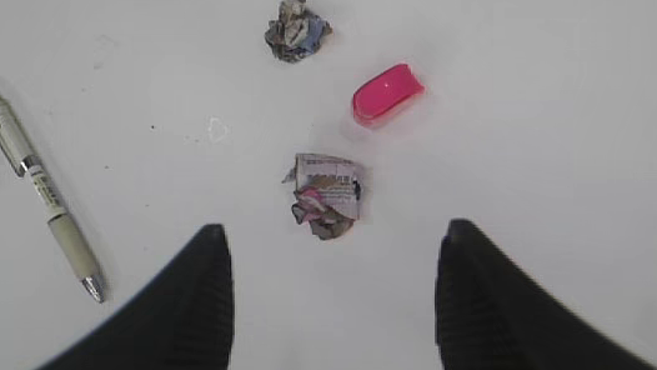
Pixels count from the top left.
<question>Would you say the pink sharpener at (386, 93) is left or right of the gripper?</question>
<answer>right</answer>
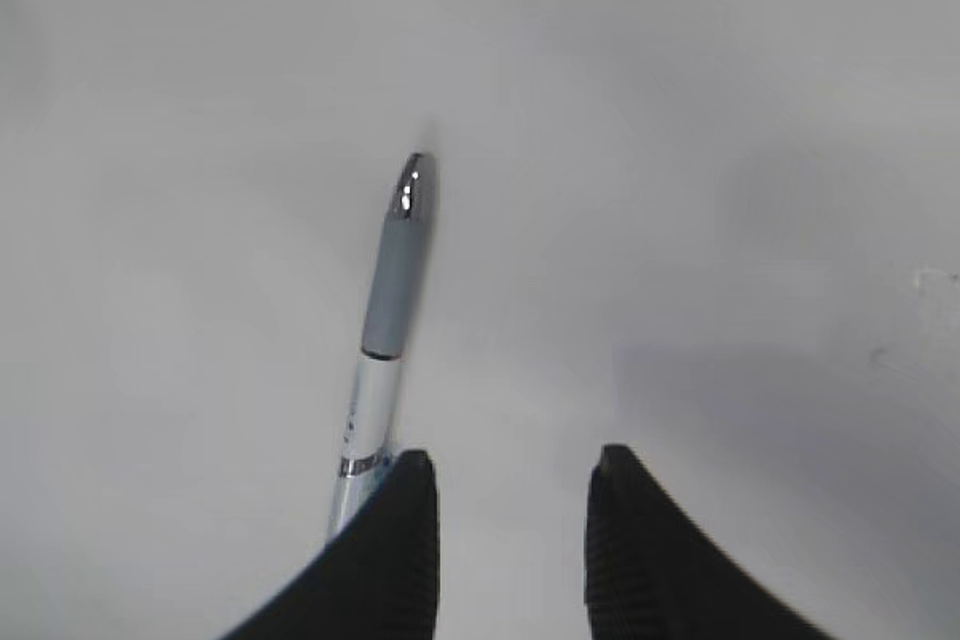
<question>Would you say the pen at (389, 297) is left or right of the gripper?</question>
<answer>left</answer>
